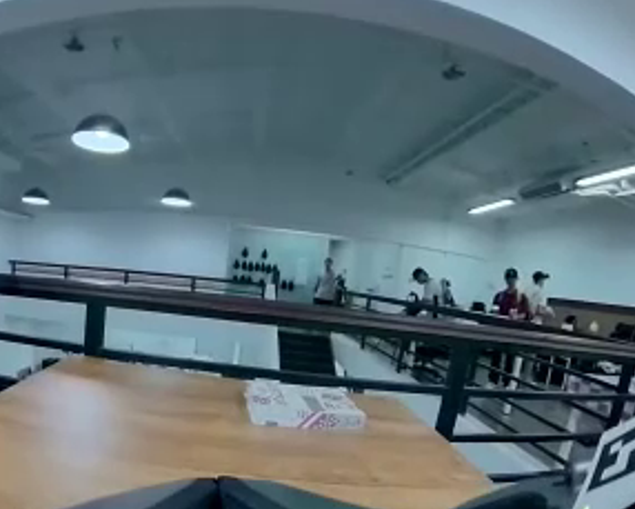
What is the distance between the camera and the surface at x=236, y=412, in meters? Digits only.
0.689
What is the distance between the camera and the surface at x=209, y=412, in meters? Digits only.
0.659
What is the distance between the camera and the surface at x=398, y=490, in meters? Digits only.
0.496
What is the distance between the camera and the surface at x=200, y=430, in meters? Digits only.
0.565
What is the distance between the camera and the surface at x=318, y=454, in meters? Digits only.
0.571
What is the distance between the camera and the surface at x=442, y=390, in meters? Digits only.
1.216
